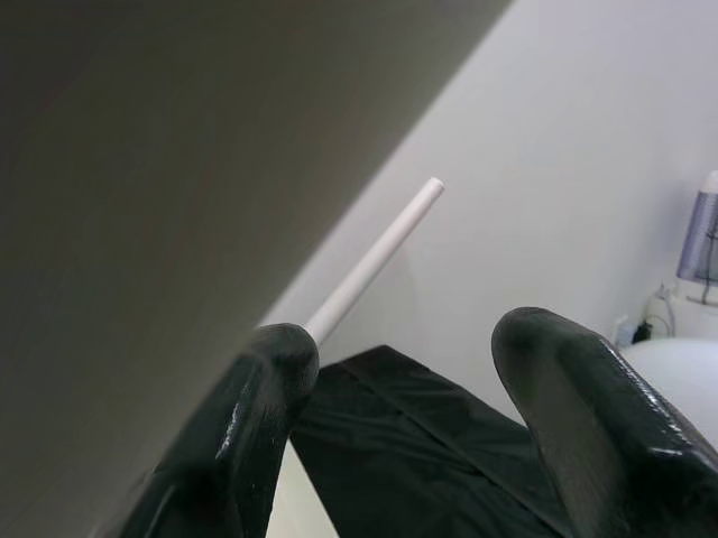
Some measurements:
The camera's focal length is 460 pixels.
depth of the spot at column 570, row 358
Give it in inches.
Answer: Approx. 2.9 inches.
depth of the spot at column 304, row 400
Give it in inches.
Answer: Approx. 3.9 inches.
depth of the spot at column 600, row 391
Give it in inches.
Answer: Approx. 2.6 inches.
